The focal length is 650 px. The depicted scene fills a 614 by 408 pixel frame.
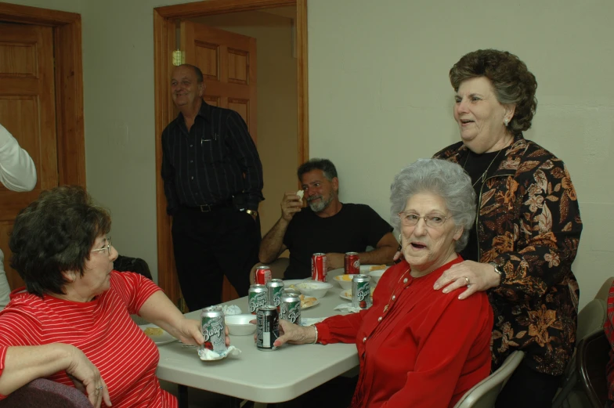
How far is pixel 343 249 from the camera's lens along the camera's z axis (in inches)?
136

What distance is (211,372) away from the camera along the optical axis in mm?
1662

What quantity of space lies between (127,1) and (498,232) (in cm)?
344

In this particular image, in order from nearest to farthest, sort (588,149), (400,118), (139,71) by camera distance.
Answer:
(588,149), (400,118), (139,71)

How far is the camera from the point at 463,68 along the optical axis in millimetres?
2117

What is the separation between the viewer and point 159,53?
4.33 m

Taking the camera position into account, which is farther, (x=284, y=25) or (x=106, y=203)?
(x=284, y=25)

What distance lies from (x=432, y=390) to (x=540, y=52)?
2040 millimetres

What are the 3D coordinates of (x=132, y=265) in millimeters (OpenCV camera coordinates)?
(-1179, 419, 4367)

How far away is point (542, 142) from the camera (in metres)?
3.05

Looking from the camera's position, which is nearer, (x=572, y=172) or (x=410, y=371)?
(x=410, y=371)

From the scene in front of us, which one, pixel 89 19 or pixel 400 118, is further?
pixel 89 19

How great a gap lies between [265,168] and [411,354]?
13.4ft

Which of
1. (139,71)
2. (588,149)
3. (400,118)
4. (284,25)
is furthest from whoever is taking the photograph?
(284,25)

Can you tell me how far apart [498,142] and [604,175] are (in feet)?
3.51

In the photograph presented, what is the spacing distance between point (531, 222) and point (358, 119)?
6.04ft

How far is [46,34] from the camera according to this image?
4621 mm

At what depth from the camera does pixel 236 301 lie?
2422 mm

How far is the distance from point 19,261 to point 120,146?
323 centimetres

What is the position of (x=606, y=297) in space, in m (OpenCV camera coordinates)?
(1.23, 0.39, 2.65)

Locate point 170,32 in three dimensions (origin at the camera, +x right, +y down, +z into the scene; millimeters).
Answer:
(-922, -1157, 4355)

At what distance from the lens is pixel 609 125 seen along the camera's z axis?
2891 mm

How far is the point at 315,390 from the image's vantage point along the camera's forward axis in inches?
81.6
